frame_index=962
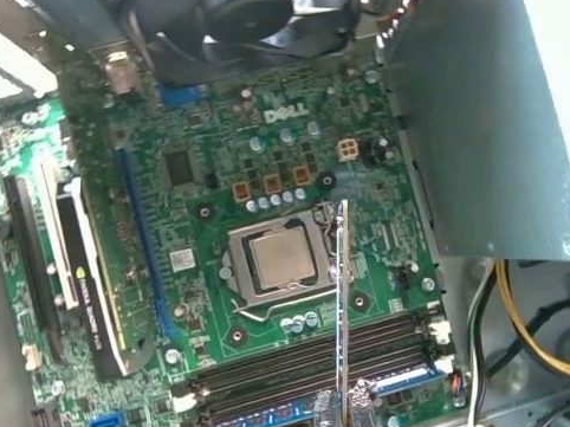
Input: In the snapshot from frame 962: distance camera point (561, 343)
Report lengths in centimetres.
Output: Roughly 29.0 centimeters.
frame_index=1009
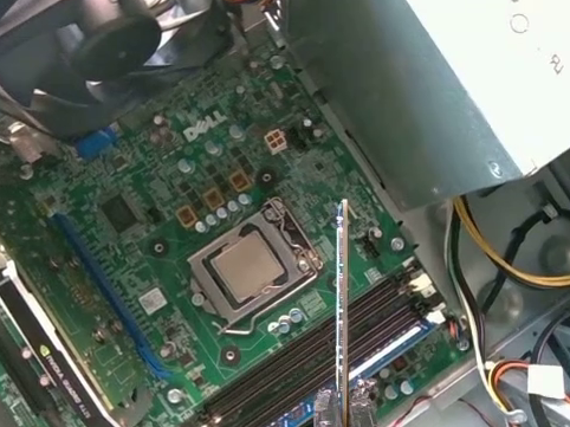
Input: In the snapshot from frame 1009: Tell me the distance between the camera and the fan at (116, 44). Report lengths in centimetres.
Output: Roughly 18.0 centimeters.
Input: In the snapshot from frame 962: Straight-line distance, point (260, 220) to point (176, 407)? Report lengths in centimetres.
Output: Roughly 11.3 centimeters.
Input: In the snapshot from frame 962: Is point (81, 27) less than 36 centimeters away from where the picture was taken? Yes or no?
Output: Yes.
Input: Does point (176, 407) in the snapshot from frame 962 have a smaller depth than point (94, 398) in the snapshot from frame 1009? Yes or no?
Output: No.
